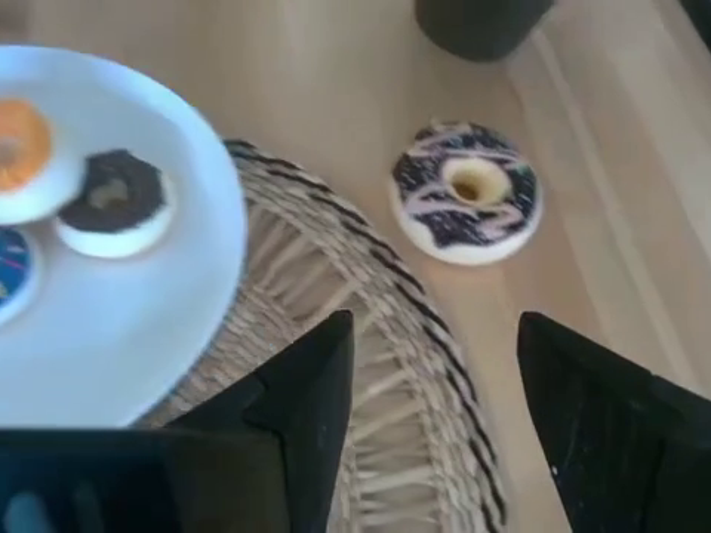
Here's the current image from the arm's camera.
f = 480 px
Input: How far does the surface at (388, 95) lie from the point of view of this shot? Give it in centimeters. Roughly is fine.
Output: The depth is 30 cm.
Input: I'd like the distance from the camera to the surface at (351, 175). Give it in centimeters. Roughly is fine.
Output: Approximately 27 cm.
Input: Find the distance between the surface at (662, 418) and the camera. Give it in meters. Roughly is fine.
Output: About 0.06 m from the camera.
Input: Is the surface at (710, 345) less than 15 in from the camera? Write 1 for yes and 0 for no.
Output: 1
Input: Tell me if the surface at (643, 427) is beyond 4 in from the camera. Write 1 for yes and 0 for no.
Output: 0
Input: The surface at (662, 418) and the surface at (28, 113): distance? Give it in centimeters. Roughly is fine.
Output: Straight line: 23 cm.
